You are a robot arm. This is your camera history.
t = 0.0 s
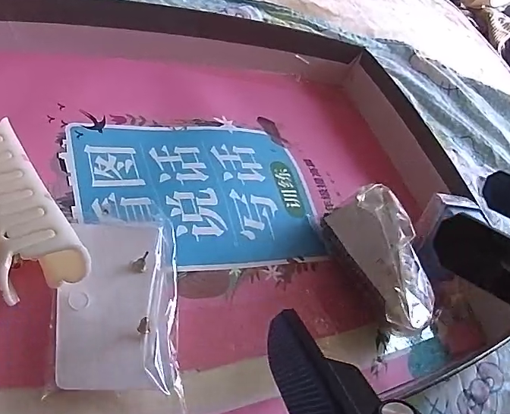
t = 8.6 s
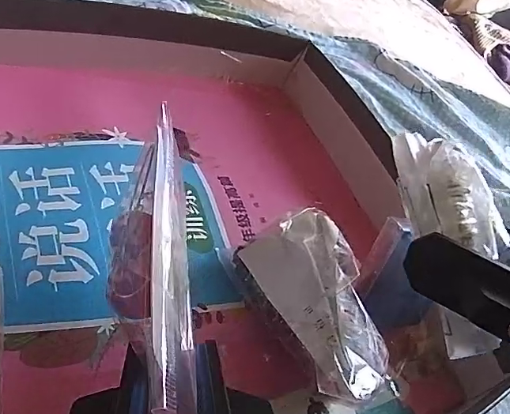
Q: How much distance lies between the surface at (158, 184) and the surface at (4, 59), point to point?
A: 145 mm
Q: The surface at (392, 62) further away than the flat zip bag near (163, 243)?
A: Yes
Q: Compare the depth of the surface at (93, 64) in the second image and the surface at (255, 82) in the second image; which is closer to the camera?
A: The surface at (93, 64) in the second image
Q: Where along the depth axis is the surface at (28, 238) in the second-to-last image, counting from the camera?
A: 120 mm
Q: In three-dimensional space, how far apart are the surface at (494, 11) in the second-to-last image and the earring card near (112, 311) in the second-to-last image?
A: 1806 mm
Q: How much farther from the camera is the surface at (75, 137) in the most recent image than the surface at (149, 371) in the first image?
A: 52 mm
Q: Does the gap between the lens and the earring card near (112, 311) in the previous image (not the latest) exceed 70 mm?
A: Yes
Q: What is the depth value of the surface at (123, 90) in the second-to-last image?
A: 240 mm
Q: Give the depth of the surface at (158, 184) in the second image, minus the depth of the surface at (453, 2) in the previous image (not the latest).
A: -1438 mm
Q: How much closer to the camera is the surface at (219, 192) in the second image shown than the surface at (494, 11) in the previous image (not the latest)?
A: 1264 mm
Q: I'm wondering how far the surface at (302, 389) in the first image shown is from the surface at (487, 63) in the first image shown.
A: 719 mm
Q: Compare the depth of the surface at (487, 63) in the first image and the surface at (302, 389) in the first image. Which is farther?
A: The surface at (487, 63) in the first image
